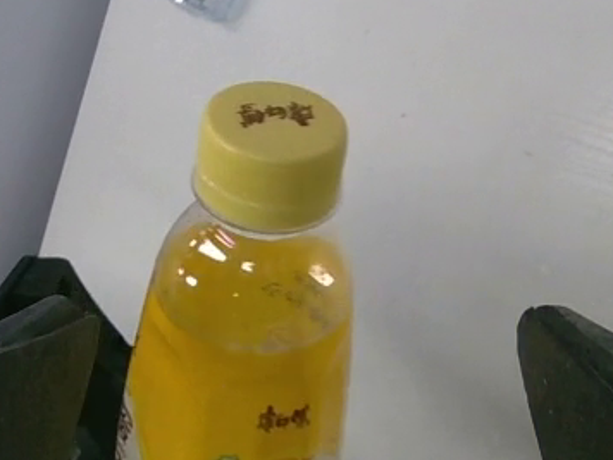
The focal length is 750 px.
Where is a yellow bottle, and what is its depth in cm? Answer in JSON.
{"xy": [243, 343], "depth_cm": 15.9}
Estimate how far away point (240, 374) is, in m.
0.16
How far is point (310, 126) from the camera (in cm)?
14.7
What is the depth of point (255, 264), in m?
0.15
